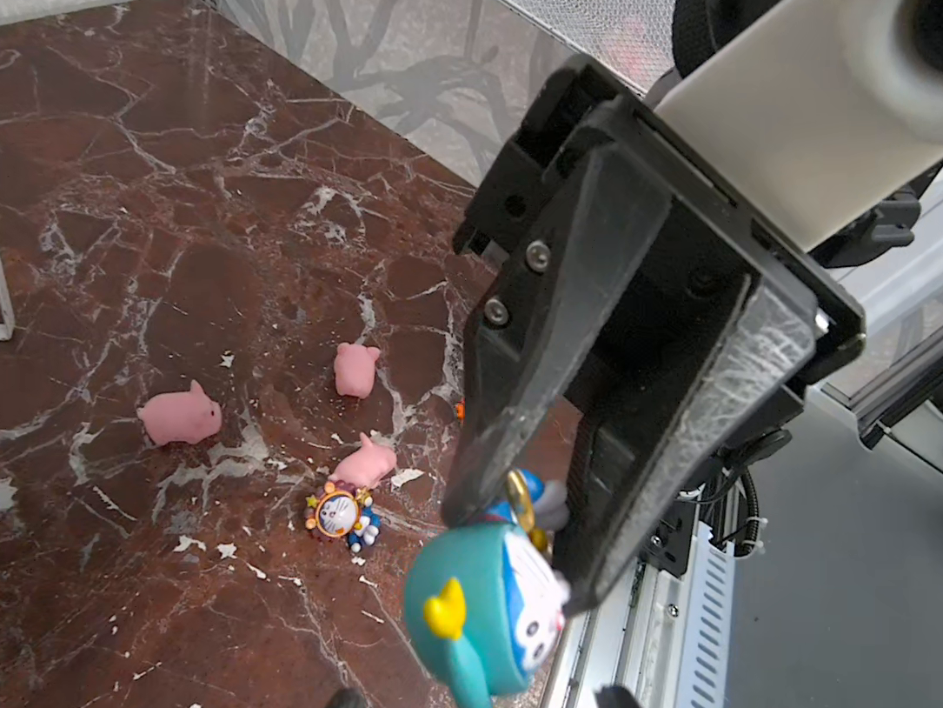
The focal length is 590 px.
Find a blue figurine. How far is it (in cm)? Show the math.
Pixel: (482, 584)
Edges: (412, 642), (563, 605)
Apparent size = sqrt((563 - 412)^2 + (642 - 605)^2) = 155 px
Physical size ≈ 2.6 cm
Distance = focal length * physical size / apparent size = 590 * 2.6 / 155 = 9.9 cm
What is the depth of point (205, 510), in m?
0.37
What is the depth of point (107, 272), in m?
0.45
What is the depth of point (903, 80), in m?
0.10
